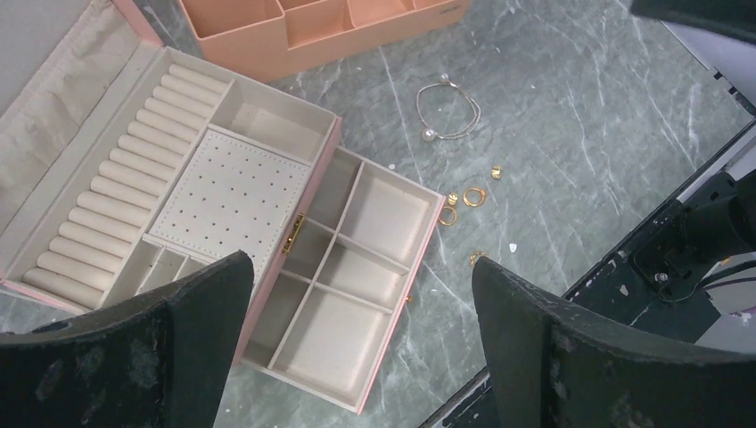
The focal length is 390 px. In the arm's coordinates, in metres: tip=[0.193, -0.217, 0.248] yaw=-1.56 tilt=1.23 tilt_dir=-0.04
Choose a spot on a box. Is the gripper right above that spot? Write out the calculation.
Box: pixel (266, 37)
Spot straight below the gripper: (331, 314)
Error right in the picture ≈ -0.081 m
Error up in the picture ≈ 0.254 m
Picture right, in the arm's axes = (cos(yaw), sin(yaw)) = (cos(-1.56), sin(-1.56)) = (0.011, -1.000)
Picture up, in the arm's axes = (-sin(yaw), cos(yaw)) = (1.000, 0.011)
Move = error right · picture right + error up · picture up = -0.081 · (0.011, -1.000) + 0.254 · (1.000, 0.011) = (0.253, 0.084) m
New position = tip + move = (0.193, -0.217) + (0.253, 0.084) = (0.446, -0.133) m
Distance to move = √(0.253² + 0.084²) = 0.267 m
Lined up (within 0.02 m)? 0.267 ≥ 0.02, so no
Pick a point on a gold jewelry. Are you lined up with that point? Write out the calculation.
Gold jewelry: pixel (473, 189)
Spot straight below the gripper: (331, 314)
Error right in the picture ≈ 0.152 m
Error up in the picture ≈ 0.139 m
Picture right, in the arm's axes = (cos(yaw), sin(yaw)) = (cos(-1.56), sin(-1.56)) = (0.011, -1.000)
Picture up, in the arm's axes = (-sin(yaw), cos(yaw)) = (1.000, 0.011)
Move = error right · picture right + error up · picture up = 0.152 · (0.011, -1.000) + 0.139 · (1.000, 0.011) = (0.141, -0.150) m
New position = tip + move = (0.193, -0.217) + (0.141, -0.150) = (0.334, -0.367) m
Distance to move = √(0.141² + (-0.150)²) = 0.206 m
Lined up (within 0.02 m)? 0.206 ≥ 0.02, so no
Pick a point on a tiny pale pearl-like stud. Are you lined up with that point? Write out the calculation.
Tiny pale pearl-like stud: pixel (429, 134)
Spot straight below the gripper: (331, 314)
Error right in the picture ≈ 0.098 m
Error up in the picture ≈ 0.199 m
Picture right, in the arm's axes = (cos(yaw), sin(yaw)) = (cos(-1.56), sin(-1.56)) = (0.011, -1.000)
Picture up, in the arm's axes = (-sin(yaw), cos(yaw)) = (1.000, 0.011)
Move = error right · picture right + error up · picture up = 0.098 · (0.011, -1.000) + 0.199 · (1.000, 0.011) = (0.200, -0.096) m
New position = tip + move = (0.193, -0.217) + (0.200, -0.096) = (0.393, -0.313) m
Distance to move = √(0.200² + (-0.096)²) = 0.222 m
Lined up (within 0.02 m)? 0.222 ≥ 0.02, so no
